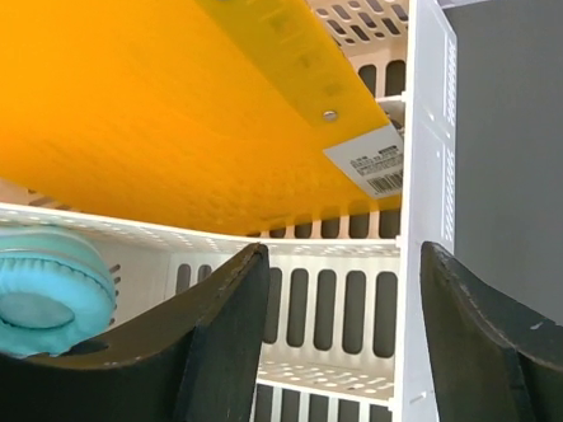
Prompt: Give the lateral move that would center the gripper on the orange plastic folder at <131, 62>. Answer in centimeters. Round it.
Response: 10 centimeters to the left or so.

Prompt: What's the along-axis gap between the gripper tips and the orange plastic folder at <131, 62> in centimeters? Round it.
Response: The orange plastic folder at <131, 62> is 11 centimeters ahead.

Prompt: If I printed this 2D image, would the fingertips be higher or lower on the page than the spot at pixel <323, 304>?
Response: In the 2D image, the fingertips appear higher than the spot at pixel <323, 304>.

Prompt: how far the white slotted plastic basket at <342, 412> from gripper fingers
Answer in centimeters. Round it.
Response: 23 centimeters in a straight line.

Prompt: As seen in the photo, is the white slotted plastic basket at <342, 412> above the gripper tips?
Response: No.

